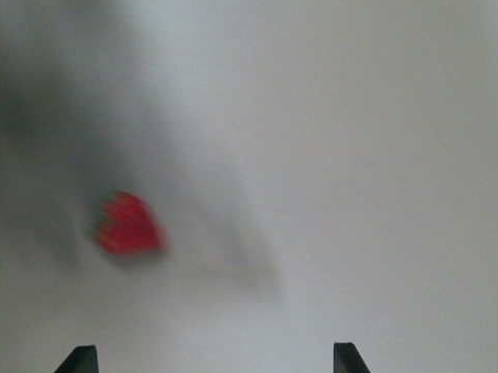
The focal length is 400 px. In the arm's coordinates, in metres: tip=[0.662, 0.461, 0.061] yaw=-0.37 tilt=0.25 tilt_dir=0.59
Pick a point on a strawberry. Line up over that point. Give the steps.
Strawberry: pixel (129, 225)
Spot straight below the gripper: (208, 326)
Offset right in the image ≈ -0.041 m
Offset up in the image ≈ 0.055 m
Image right, in the arm's axes = (cos(yaw), sin(yaw)) = (cos(-0.37), sin(-0.37)) = (0.932, -0.362)
Image up, in the arm's axes = (-sin(yaw), cos(yaw)) = (0.362, 0.932)
Move = offset right × image right + offset up × image up = -0.041 × (0.932, -0.362) + 0.055 × (0.362, 0.932) = (-0.018, 0.066) m
Target = tip + move = (0.662, 0.461) + (-0.018, 0.066) = (0.644, 0.527) m
Length of the move = √((-0.018)² + 0.066²) = 0.068 m
Already lined up (within 0.02 m)? 0.068 ≥ 0.02, so no
